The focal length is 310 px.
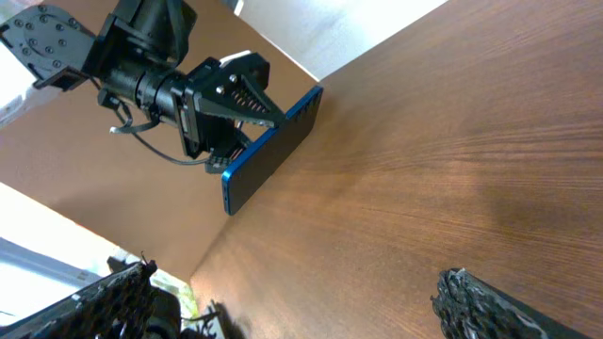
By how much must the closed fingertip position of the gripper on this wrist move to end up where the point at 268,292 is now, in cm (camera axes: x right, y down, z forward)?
(-4.8, 16.0, 38.7)

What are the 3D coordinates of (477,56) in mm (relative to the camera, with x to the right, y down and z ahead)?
(240, -151, 408)

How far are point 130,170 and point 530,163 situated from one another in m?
0.920

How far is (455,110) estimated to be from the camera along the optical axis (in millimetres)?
377

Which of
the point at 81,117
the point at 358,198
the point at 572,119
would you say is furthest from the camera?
the point at 81,117

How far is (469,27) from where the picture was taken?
1.547ft

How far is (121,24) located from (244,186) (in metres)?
0.209

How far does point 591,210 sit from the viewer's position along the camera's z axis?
19.9cm

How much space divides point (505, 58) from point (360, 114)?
282 mm

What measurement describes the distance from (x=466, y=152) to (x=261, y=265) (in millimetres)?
399

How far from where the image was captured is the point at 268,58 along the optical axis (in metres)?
1.048

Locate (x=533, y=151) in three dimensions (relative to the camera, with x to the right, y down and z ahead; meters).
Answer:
(0.200, -0.015, 0.258)

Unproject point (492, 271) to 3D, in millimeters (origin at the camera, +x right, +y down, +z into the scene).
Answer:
(144, 77, 226)

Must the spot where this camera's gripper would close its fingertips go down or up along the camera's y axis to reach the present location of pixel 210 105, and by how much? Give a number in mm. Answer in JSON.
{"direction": "up", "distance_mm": 91}

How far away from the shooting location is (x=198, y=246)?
926mm

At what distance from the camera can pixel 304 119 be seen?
1.091 feet

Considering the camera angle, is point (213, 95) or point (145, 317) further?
point (213, 95)

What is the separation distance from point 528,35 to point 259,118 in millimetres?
330

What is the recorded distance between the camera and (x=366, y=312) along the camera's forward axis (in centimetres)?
30.0

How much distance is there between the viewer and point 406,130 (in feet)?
1.447

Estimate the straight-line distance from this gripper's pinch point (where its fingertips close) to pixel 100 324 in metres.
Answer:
0.052

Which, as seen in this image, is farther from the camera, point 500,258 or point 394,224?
point 394,224

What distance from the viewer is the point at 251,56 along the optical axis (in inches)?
14.11

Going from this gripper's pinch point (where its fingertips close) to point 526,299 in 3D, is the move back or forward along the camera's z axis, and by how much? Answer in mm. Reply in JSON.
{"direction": "forward", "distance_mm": 104}

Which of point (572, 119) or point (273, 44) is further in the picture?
point (273, 44)

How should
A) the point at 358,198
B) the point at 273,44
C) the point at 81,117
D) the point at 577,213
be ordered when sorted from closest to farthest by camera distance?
1. the point at 577,213
2. the point at 358,198
3. the point at 81,117
4. the point at 273,44

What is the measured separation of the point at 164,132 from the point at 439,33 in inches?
30.11
